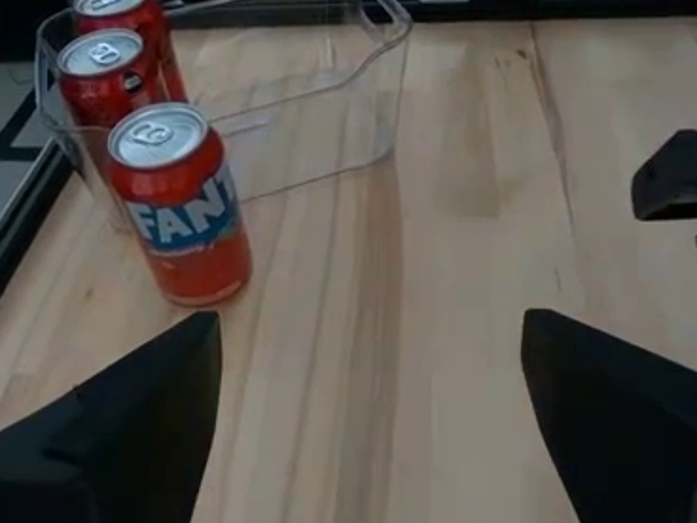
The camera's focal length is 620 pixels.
1. Give the fingertip-relative position of the red soda can at <108, 82>, gripper frame. (Unit: m) A rough figure will do. Tell me briefly.
Travel 0.14 meters left, 0.01 meters up and 0.29 meters forward.
